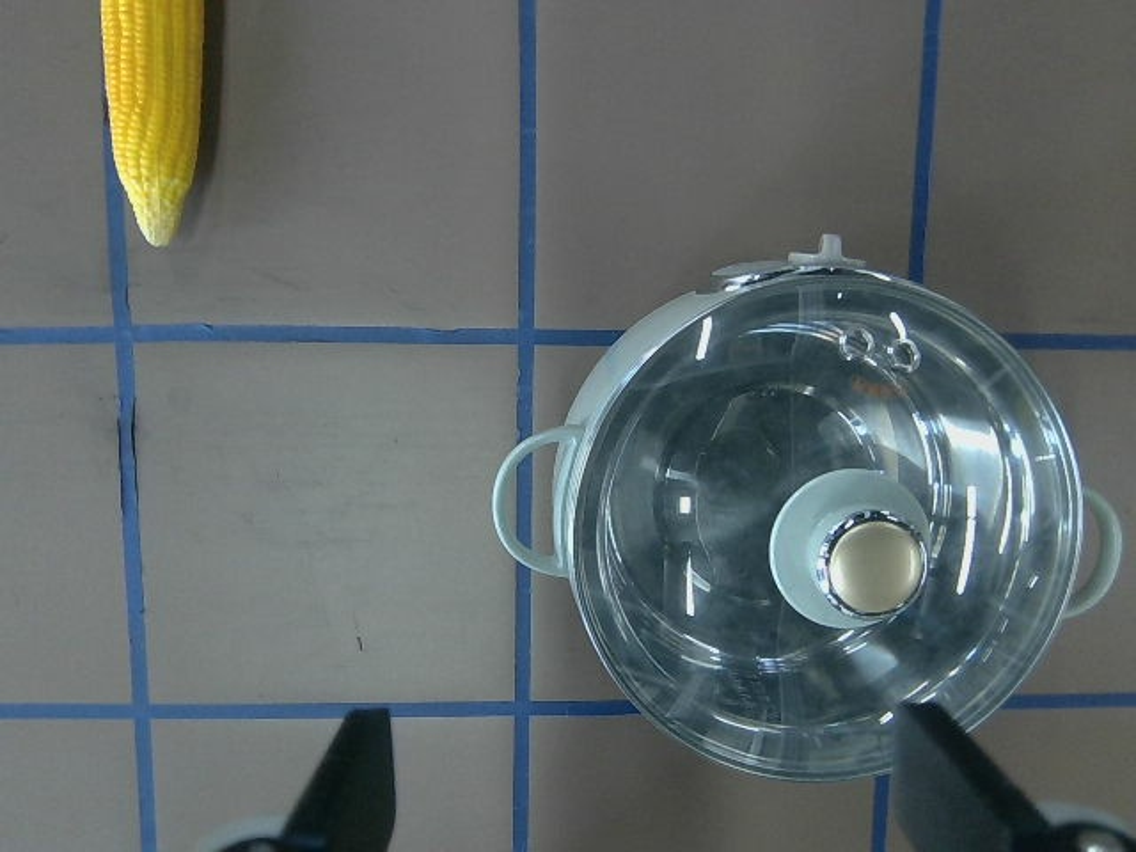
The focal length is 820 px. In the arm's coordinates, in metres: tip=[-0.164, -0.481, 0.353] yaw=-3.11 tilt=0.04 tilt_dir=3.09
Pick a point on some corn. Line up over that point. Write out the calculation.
Corn: pixel (153, 107)
Spot straight below the gripper: (582, 503)
Offset right in the image: about -0.224 m
Offset up in the image: about 0.200 m
Image right, in the arm's axes = (cos(yaw), sin(yaw)) = (cos(-3.11), sin(-3.11)) = (-1.000, -0.032)
Image up, in the arm's axes = (-sin(yaw), cos(yaw)) = (0.032, -1.000)
Move = offset right * image right + offset up * image up = -0.224 * (-1.000, -0.032) + 0.200 * (0.032, -1.000) = (0.230, -0.193) m
Target = tip + move = (-0.164, -0.481) + (0.230, -0.193) = (0.066, -0.674) m
Distance to move = sqrt(0.230^2 + (-0.193)^2) = 0.300 m
Lined up to begin with (within 0.02 m)? 0.300 >= 0.02, so no
